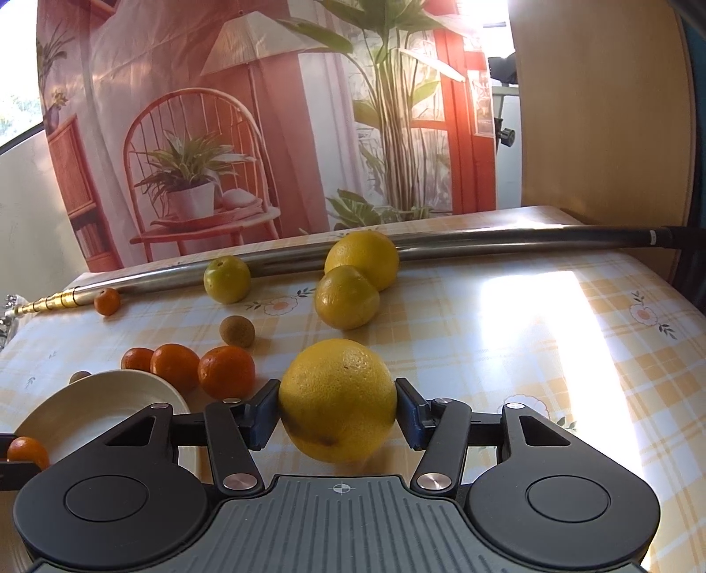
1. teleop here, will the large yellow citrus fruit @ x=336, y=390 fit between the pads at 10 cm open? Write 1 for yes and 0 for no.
1
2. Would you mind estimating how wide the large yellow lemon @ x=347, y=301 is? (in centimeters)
Approximately 4.5 cm.
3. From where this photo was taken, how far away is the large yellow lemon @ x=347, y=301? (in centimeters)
Approximately 22.5 cm.
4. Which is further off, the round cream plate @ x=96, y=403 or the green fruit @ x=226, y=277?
The green fruit.
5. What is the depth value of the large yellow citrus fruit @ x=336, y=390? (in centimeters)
Approximately 10.9 cm.
